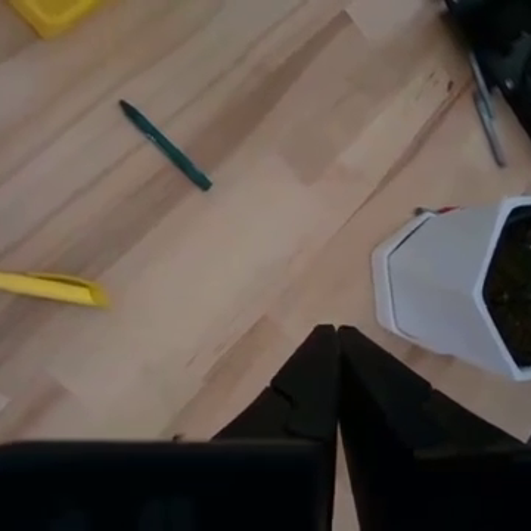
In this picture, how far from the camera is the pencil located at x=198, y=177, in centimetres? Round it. The camera is 37 centimetres from the pencil located at x=198, y=177.
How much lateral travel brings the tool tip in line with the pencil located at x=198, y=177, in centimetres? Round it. Roughly 9 centimetres to the left.
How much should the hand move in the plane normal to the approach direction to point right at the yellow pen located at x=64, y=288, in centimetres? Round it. The in-plane displacement from the gripper axis to the yellow pen located at x=64, y=288 amounts to 17 centimetres to the left and 6 centimetres down.
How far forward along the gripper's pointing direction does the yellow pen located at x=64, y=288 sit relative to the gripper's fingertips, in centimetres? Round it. The yellow pen located at x=64, y=288 is 20 centimetres ahead.
